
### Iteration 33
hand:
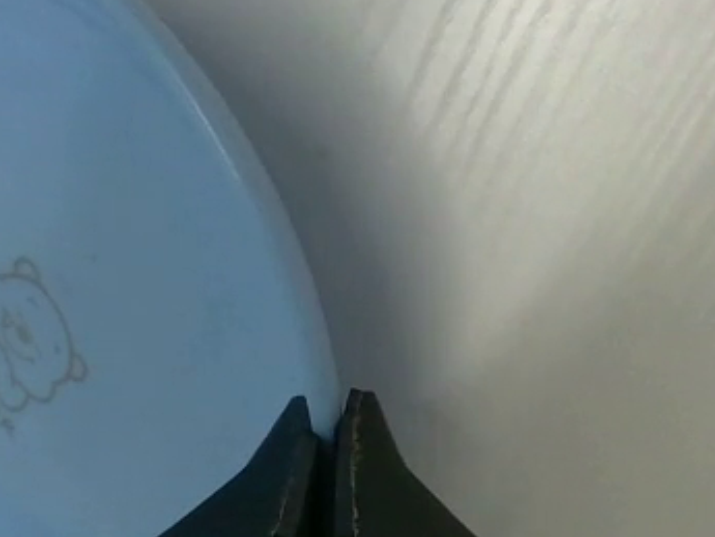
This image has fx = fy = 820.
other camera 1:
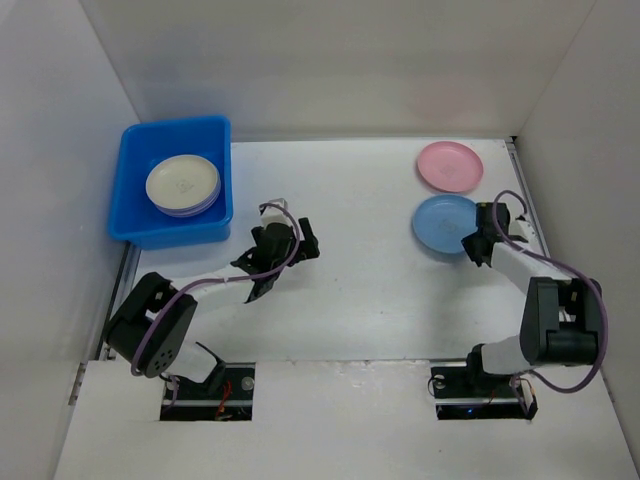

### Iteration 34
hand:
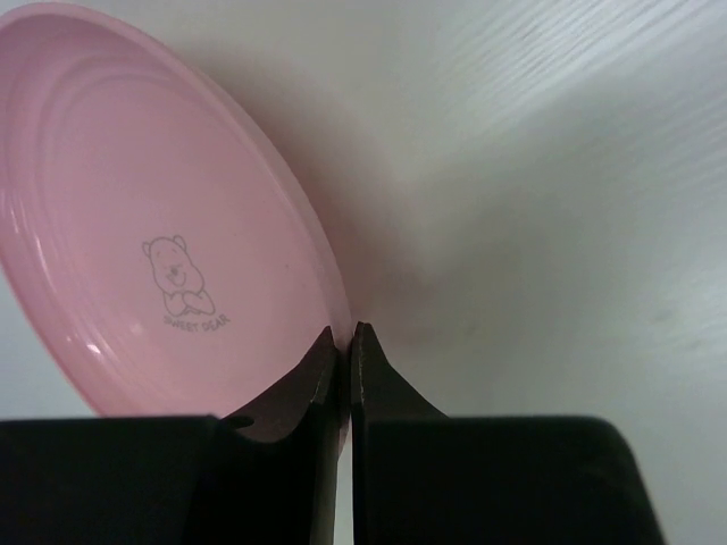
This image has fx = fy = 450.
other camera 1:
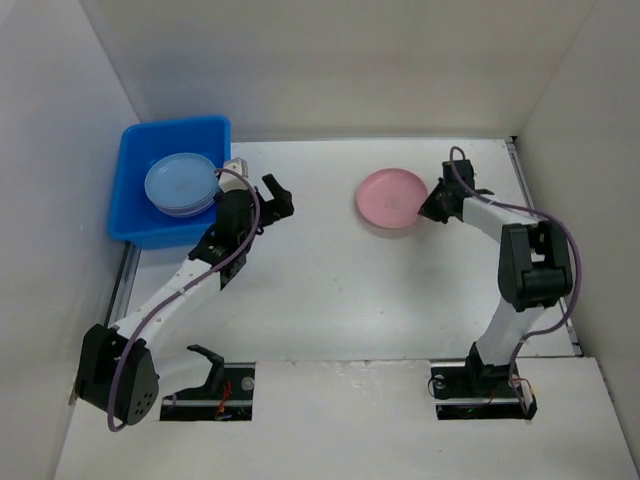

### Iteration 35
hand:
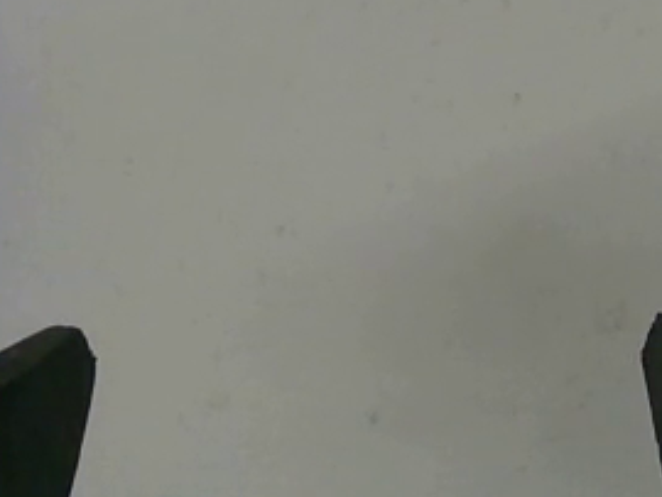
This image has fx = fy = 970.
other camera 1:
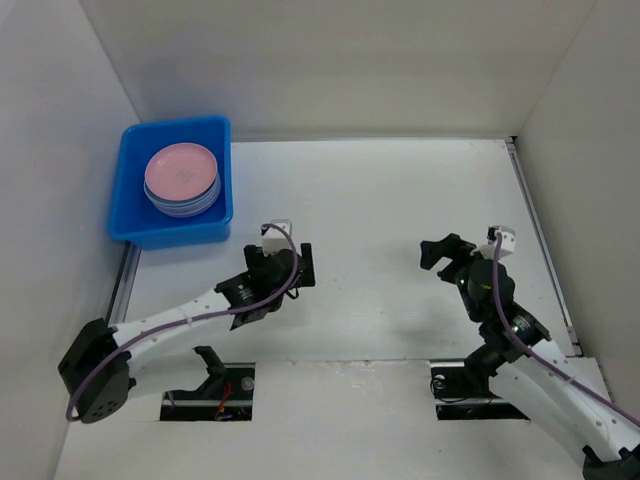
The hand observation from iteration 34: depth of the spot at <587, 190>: 14 cm
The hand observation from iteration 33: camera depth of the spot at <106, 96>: 16 cm
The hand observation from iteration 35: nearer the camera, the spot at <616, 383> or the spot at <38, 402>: the spot at <38, 402>
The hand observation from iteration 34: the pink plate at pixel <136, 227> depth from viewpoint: 19 cm
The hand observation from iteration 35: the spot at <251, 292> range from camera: 40 cm
